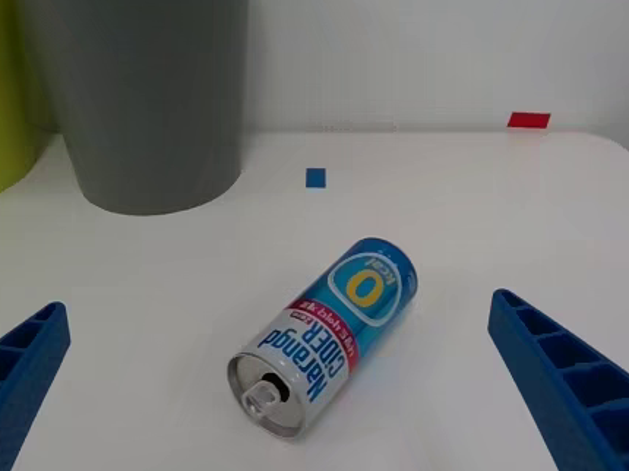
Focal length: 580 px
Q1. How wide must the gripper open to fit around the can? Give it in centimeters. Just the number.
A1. 5.1

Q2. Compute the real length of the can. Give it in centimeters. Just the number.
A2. 13.8

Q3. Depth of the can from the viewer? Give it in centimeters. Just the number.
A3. 30.8

